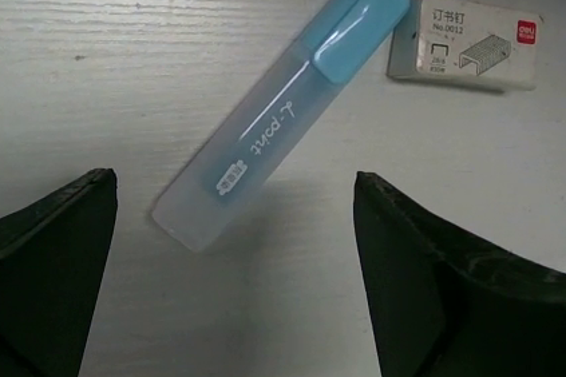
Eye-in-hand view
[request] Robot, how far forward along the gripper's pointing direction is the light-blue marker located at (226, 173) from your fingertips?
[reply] The light-blue marker is 23 mm ahead.
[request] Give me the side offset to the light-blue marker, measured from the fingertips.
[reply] My estimate is 3 mm left.
